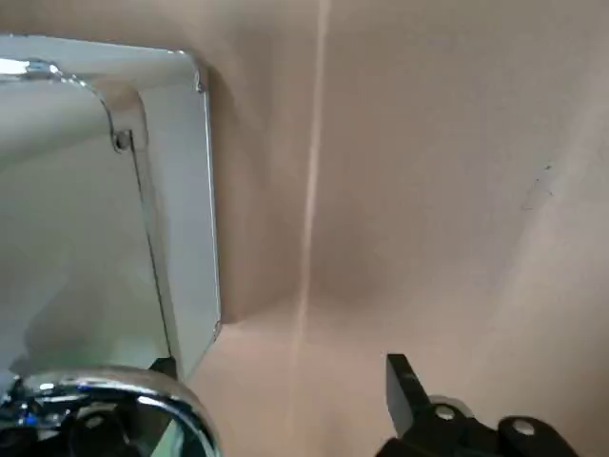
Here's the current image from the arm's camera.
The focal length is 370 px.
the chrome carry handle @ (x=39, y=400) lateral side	Left
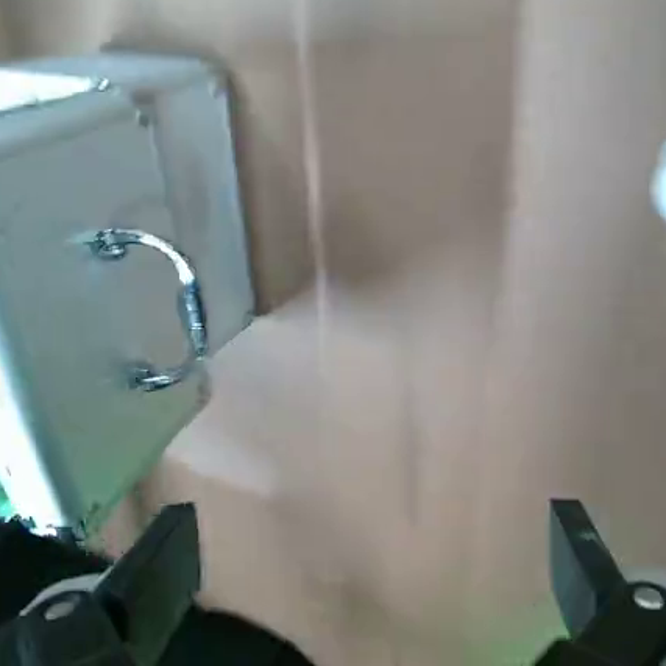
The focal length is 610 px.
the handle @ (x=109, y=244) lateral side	Left
